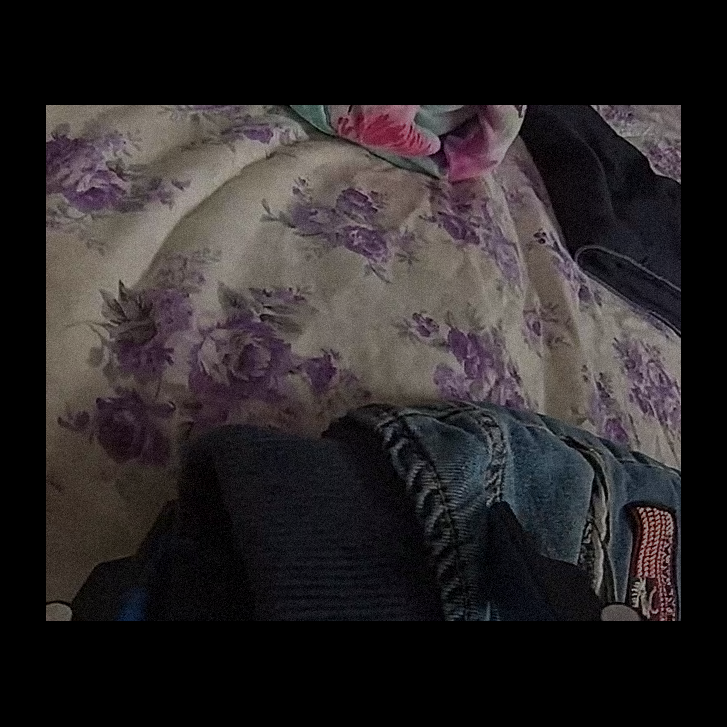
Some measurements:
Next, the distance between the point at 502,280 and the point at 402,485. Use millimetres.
143 millimetres
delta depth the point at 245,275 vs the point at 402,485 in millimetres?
49 millimetres
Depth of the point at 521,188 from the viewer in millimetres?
334 millimetres
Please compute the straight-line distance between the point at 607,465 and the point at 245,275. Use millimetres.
134 millimetres
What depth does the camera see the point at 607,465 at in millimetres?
166 millimetres
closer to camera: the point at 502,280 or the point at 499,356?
the point at 499,356
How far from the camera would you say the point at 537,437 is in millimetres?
149 millimetres
